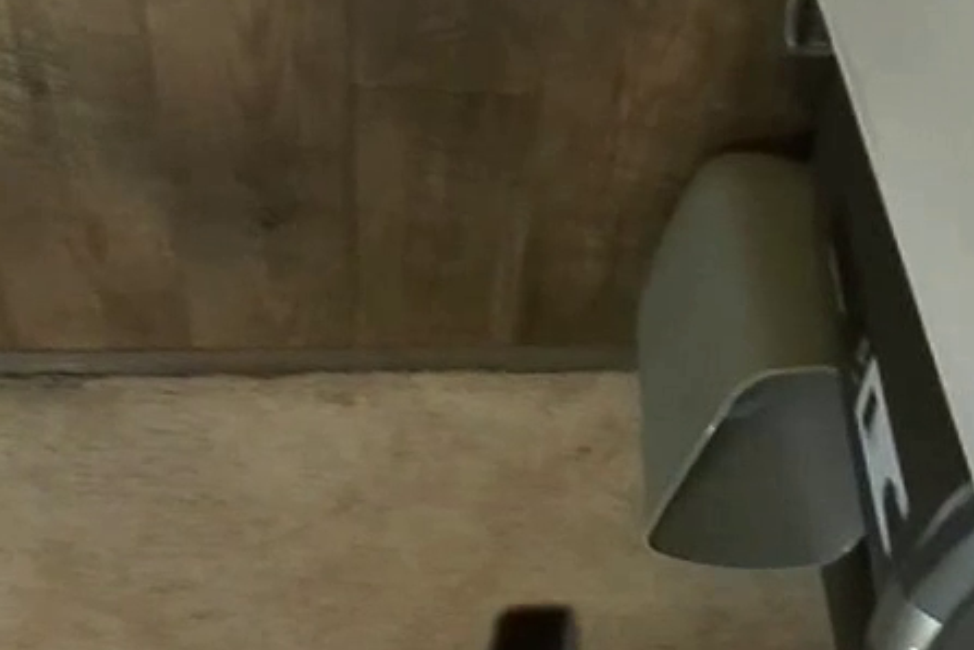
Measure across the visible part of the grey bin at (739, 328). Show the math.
True span ≈ 35.4 cm
Edge pixels: (714, 160), (759, 568)
Apparent span = √((759 - 714)² + (568 - 160)²) = 410 px
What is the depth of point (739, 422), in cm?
125.6
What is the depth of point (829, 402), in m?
1.223
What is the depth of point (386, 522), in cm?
177.0
